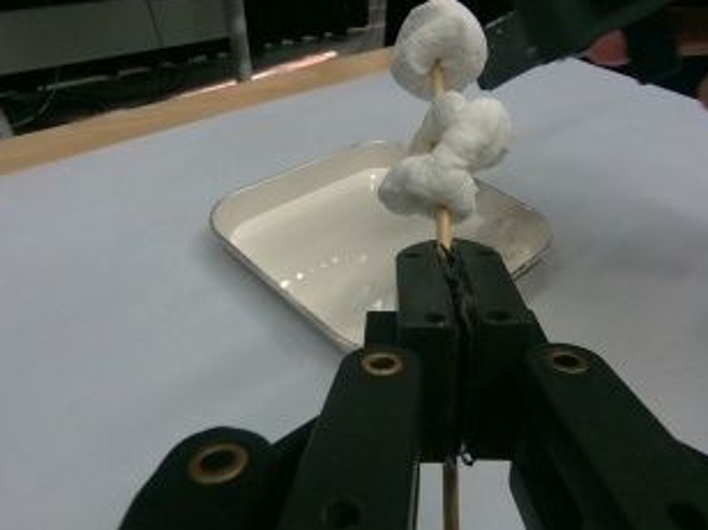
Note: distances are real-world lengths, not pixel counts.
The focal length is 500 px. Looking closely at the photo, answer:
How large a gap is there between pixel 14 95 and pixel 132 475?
1.960 m

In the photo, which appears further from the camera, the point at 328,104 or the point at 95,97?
the point at 95,97

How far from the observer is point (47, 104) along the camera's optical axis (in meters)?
1.795

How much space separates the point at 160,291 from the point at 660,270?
0.909ft

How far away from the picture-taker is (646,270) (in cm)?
27.7

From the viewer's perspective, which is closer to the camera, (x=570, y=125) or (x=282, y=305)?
(x=282, y=305)

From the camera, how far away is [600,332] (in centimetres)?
24.0

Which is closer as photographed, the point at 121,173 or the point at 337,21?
the point at 121,173

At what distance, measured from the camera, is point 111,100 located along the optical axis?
1885 millimetres

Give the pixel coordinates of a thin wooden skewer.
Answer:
(443,229)

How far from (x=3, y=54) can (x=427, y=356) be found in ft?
5.889

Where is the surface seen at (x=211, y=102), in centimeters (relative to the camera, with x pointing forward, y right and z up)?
(48.2, -13.2, 15.2)

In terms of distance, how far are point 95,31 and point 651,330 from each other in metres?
1.789

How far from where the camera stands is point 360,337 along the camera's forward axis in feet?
0.773

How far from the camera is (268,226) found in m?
0.300

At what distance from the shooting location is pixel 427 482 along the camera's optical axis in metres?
0.185

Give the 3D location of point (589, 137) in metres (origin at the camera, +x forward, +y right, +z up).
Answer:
(0.404, 0.198, 0.107)

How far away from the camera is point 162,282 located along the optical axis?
0.268 m
